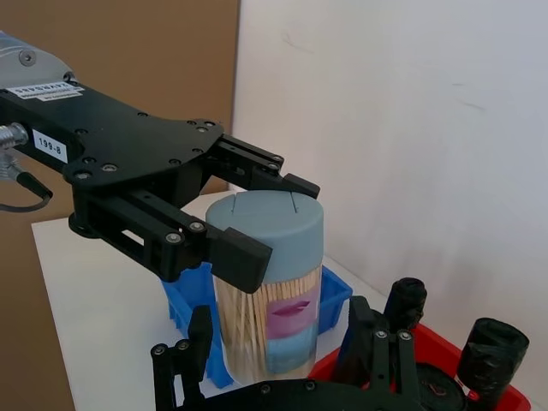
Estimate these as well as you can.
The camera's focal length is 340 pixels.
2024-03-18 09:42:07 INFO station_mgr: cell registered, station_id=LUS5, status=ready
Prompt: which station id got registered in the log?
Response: LUS5

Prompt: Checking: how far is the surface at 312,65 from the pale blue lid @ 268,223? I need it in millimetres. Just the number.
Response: 597

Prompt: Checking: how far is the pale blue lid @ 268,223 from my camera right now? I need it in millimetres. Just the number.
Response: 131

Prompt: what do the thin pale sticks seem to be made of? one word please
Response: wood

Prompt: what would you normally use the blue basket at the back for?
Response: it's normally used for holding or storing small things.

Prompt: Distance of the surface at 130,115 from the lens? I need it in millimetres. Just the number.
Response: 166

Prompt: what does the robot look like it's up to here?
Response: gripping a tub of toothpicks

